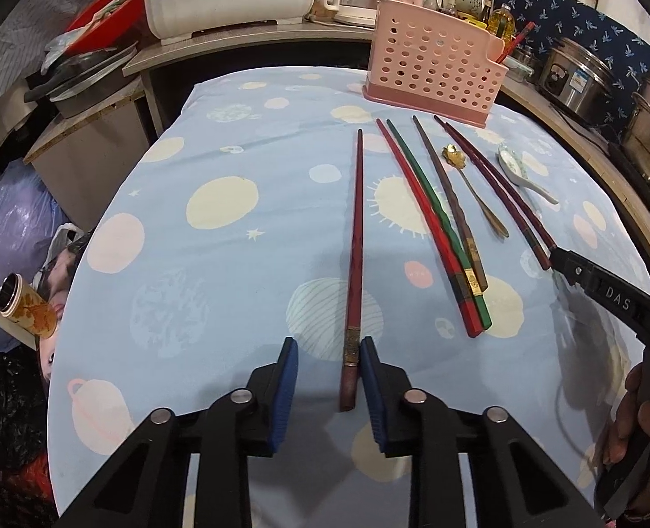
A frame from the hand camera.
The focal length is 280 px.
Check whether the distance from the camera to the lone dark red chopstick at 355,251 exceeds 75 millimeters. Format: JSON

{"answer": true}

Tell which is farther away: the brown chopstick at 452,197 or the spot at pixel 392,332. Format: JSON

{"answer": "brown chopstick at 452,197"}

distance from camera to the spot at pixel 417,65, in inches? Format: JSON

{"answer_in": 10.4}

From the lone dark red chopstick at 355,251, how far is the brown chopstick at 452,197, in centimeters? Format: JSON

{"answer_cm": 10.3}

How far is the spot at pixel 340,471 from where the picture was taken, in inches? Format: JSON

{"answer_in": 3.8}

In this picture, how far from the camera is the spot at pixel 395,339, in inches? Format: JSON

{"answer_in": 5.2}

